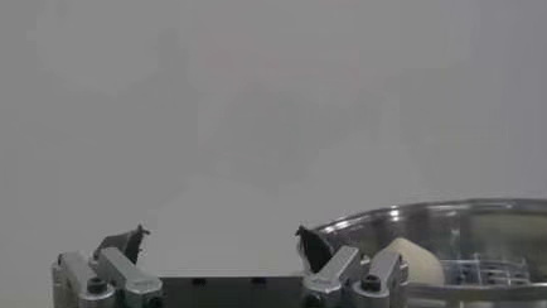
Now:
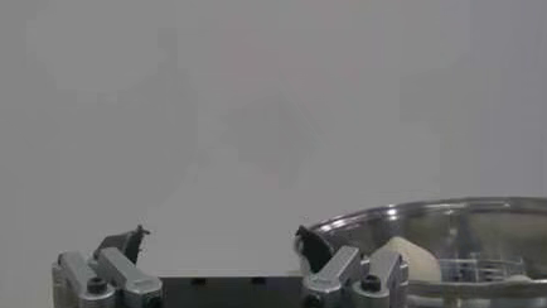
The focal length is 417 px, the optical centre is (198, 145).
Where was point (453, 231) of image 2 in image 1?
[455, 232]
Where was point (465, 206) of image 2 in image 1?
[468, 207]
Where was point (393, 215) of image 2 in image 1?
[396, 216]
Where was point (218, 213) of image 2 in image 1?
[221, 215]
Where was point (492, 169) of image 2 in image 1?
[494, 170]
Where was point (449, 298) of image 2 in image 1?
[451, 301]
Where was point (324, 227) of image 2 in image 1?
[327, 229]
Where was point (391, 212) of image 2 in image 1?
[393, 213]
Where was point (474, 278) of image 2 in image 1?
[477, 279]
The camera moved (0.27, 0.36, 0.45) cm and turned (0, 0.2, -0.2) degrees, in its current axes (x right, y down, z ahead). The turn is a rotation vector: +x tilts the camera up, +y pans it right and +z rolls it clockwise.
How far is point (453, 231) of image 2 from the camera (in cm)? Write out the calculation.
Match in image 1: (455, 232)
Lens distortion: small
With the camera's turn undone = (455, 232) rotated by (0, -0.2, 0.2) degrees = (453, 233)
Shift in y = 233 − 231 = 2 px, too small to triangulate
Estimated depth ≈ 50.3 cm
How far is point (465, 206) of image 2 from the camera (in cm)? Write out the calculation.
Match in image 1: (468, 207)
Lens distortion: small
With the camera's turn undone = (468, 207) rotated by (0, -0.2, 0.2) degrees = (466, 208)
Shift in y = 208 − 206 = 2 px, too small to triangulate
Estimated depth ≈ 50.3 cm
